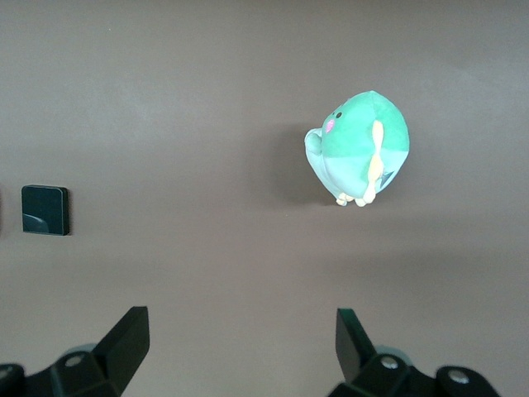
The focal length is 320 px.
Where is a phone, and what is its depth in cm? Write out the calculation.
Pixel: (44, 211)
Edges: (45, 186), (45, 234)
Apparent size = 234 - 186 = 48 px
Actual size ≈ 8.5 cm
Distance from the camera = focal length * actual size / apparent size = 320 * 8.5 / 48 = 56.7 cm
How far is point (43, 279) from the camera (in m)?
0.584
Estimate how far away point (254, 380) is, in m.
0.602
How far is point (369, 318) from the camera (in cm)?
57.6
